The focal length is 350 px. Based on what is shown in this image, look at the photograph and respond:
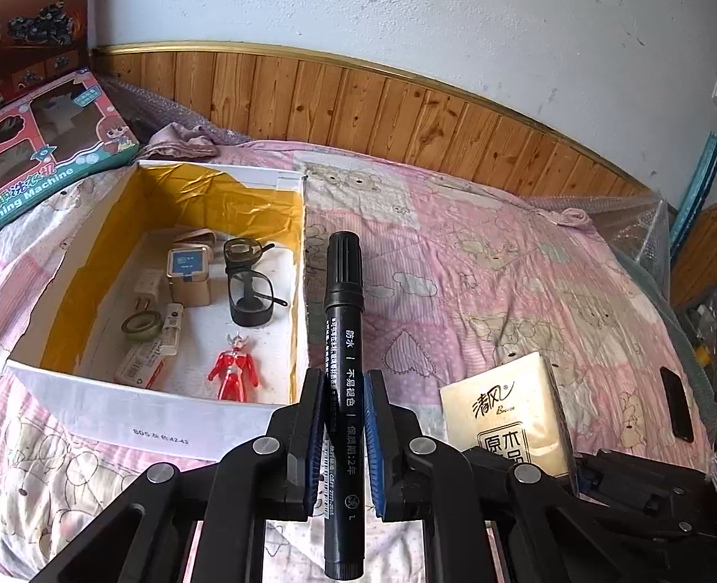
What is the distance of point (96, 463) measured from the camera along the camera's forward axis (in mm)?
211

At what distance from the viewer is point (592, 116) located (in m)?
0.66

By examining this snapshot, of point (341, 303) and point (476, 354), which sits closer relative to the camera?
point (341, 303)

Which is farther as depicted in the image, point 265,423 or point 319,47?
point 319,47

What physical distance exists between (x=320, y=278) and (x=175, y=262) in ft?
0.63

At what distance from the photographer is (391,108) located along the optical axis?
0.67m

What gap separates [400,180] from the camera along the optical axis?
73.4 centimetres

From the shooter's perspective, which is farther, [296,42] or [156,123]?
[156,123]

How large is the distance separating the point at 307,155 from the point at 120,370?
0.58 metres

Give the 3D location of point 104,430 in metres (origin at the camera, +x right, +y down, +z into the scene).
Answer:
(-0.210, 0.117, 0.212)

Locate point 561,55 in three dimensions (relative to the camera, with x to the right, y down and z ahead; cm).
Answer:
(47.9, -54.4, 55.6)

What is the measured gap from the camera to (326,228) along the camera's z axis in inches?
21.18

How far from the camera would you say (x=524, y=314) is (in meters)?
0.51

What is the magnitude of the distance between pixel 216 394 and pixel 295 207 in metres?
0.25

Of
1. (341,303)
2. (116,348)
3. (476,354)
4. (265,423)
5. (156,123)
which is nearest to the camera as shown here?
(341,303)

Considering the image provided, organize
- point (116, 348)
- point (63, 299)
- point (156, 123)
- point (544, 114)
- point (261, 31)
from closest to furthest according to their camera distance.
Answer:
point (63, 299) < point (116, 348) < point (261, 31) < point (156, 123) < point (544, 114)

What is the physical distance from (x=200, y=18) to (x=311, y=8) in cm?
23.3

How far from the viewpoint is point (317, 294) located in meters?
0.43

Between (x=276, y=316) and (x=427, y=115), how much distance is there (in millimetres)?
570

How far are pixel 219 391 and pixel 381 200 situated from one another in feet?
1.56

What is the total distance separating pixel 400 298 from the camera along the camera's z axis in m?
0.46

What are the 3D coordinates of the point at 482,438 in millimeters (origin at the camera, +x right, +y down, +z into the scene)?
(56, 66, 139)

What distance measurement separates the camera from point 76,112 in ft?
1.36
